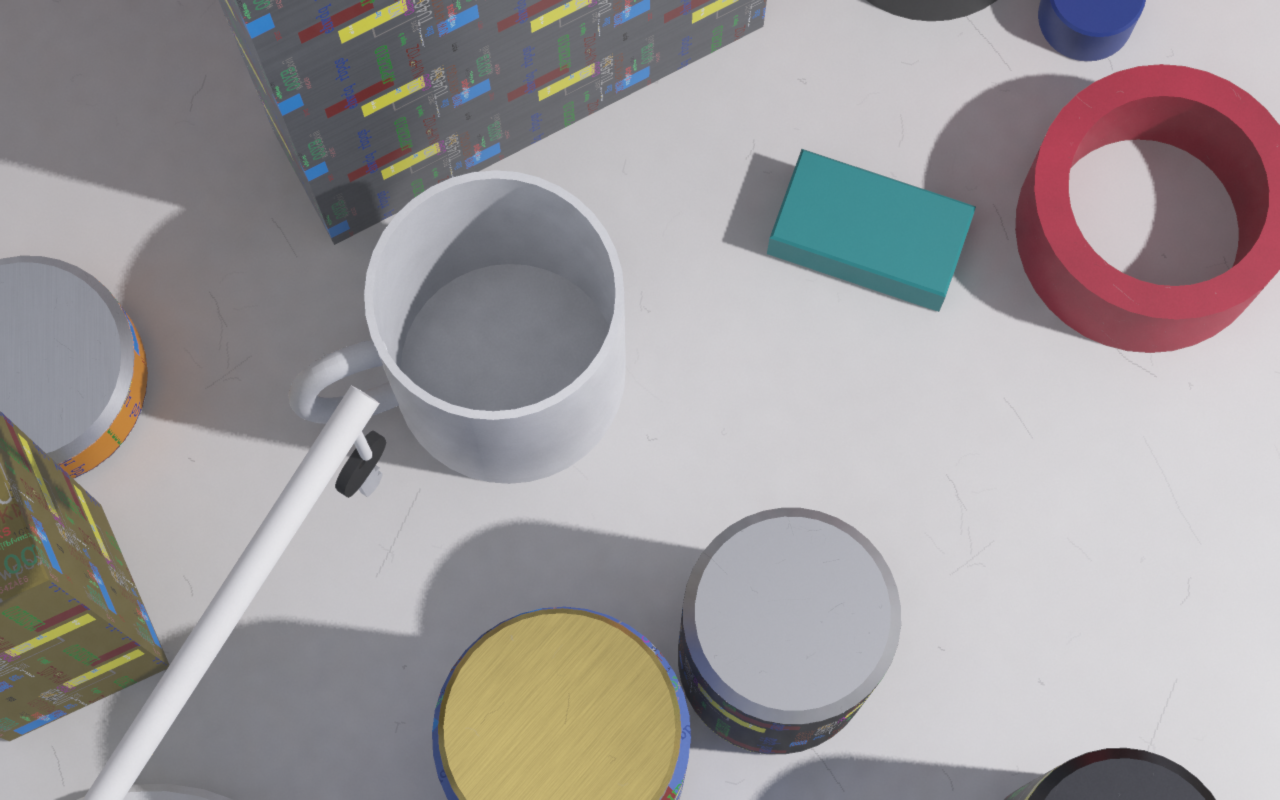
What's the minimum gripper opening that fits around the block seen at (870, 230)? -> About 43 mm, judging by the image.
how big is the block seen at (870, 230) lengthwise -> About 71 mm, I think.
What's the length of the vector from the mug seen at (490, 328) to the roll of tape seen at (1186, 125)? -> Around 284 mm, point to point.
Who is nearer to the camera, the roll of tape or the key? -> The key.
The mug is how far from the camera? -> I'd say 941 mm.
